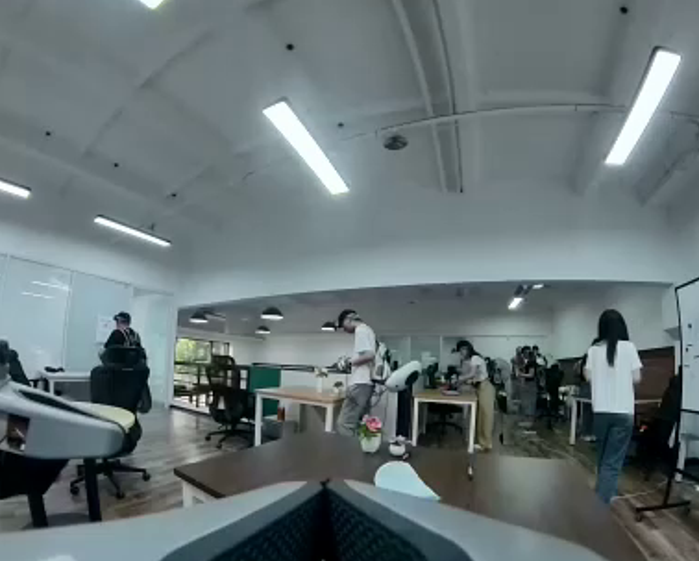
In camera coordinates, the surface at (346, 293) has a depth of 4.06 metres.
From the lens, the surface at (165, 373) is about 4.49 metres away.
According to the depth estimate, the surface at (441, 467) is 0.81 metres from the camera.
